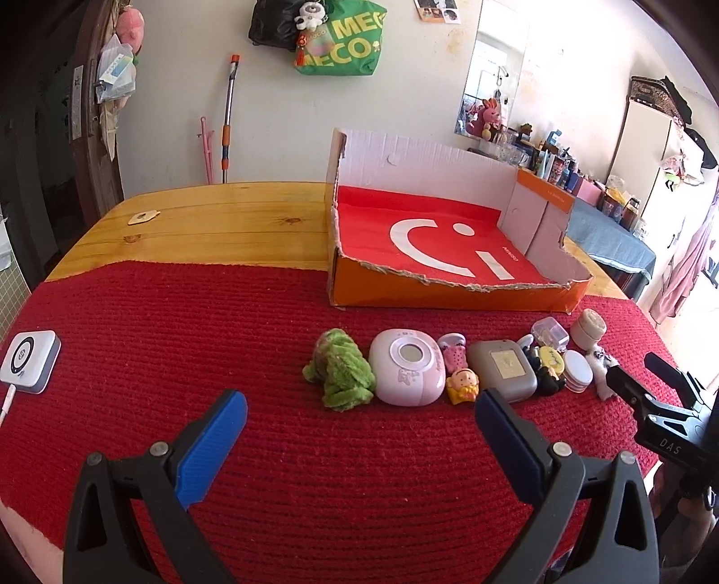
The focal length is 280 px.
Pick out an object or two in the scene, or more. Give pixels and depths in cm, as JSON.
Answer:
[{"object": "red knitted mat", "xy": [180, 315], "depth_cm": 18.0}, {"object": "orange cardboard box", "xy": [450, 294], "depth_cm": 19.9}, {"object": "wooden table", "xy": [216, 211], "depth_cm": 32.5}]

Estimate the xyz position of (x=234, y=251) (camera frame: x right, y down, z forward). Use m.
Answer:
(-0.129, -0.062, 0.258)

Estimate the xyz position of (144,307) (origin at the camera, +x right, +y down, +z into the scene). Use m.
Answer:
(-0.180, -0.003, 0.178)

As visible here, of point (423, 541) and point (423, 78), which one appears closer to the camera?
point (423, 541)

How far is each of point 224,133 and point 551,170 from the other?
1.567m

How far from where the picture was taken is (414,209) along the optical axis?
36.5cm

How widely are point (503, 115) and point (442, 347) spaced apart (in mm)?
1446

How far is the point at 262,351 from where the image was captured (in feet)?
0.559

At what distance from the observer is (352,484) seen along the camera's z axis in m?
0.119

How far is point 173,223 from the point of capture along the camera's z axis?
29.3cm

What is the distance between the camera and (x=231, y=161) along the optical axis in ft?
3.481

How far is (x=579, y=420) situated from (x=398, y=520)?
16.1 centimetres

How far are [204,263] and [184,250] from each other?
0.167 feet

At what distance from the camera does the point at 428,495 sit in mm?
117

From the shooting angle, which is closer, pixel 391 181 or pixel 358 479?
pixel 358 479

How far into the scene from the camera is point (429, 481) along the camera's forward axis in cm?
12.3

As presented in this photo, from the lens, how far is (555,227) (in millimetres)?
275

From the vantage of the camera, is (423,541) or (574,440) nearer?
(423,541)
